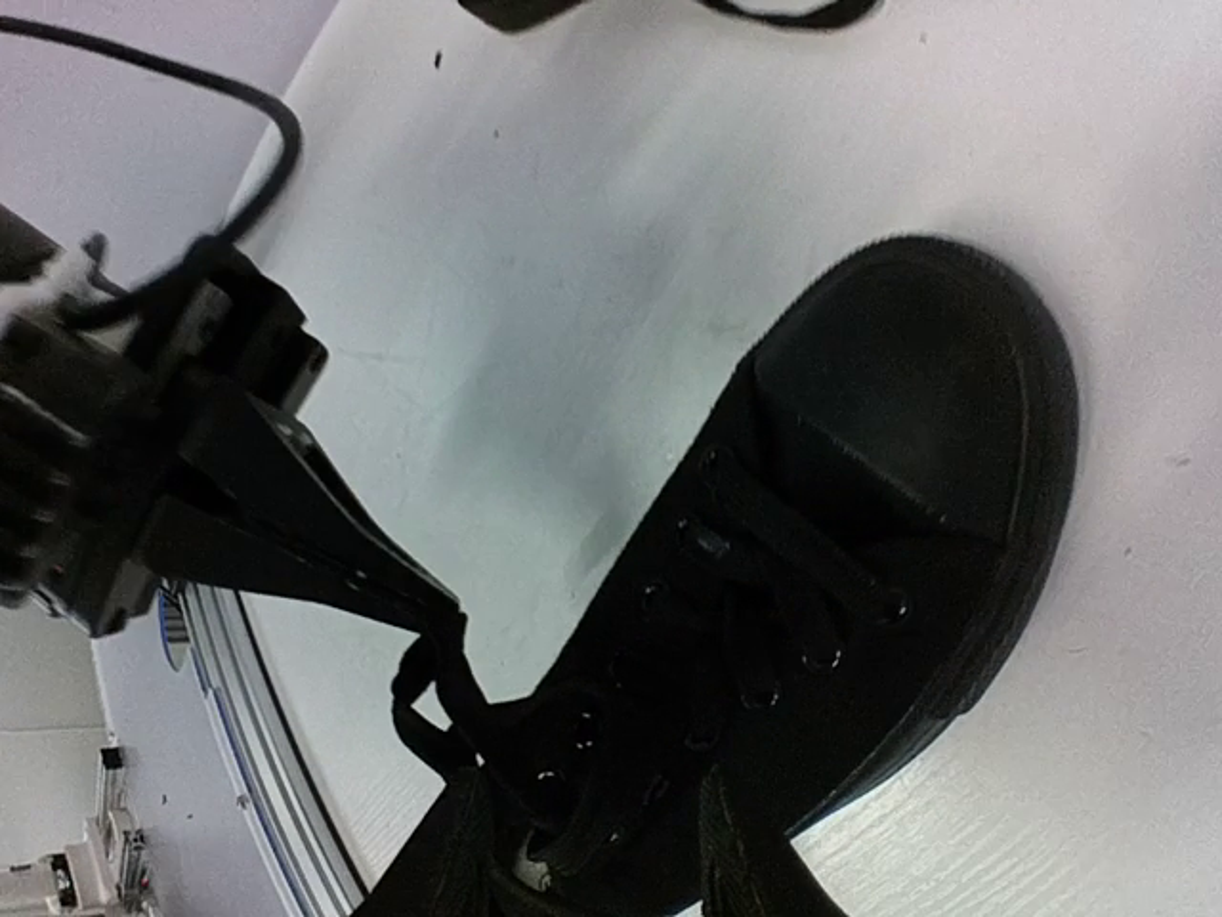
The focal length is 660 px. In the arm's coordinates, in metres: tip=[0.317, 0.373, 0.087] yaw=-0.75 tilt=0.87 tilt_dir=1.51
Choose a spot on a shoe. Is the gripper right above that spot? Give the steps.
Shoe: pixel (825, 587)
Spot straight below the gripper: (739, 728)
Gap right in the image: about 0.021 m
Gap up in the image: about 0.030 m
Image right, in the arm's axes = (cos(yaw), sin(yaw)) = (cos(-0.75), sin(-0.75)) = (0.732, -0.682)
Image up, in the arm's axes = (-sin(yaw), cos(yaw)) = (0.682, 0.732)
Move = gap right * image right + gap up * image up = 0.021 * (0.732, -0.682) + 0.030 * (0.682, 0.732) = (0.036, 0.008) m
Target = tip + move = (0.317, 0.373) + (0.036, 0.008) = (0.353, 0.381) m
Length of the move = sqrt(0.036^2 + 0.008^2) = 0.037 m
Lined up (within 0.02 m)? 0.037 >= 0.02, so no
